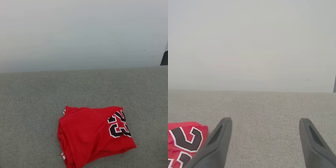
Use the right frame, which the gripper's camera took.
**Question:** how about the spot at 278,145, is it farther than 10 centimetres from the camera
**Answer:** yes

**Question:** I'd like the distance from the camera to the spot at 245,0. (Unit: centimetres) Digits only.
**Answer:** 58.0

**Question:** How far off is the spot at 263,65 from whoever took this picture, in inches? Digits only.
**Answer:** 26.4

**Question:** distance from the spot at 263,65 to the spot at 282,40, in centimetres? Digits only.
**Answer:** 11.8

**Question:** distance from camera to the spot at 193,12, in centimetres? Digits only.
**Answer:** 62.2

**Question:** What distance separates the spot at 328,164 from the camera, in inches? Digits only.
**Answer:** 2.7

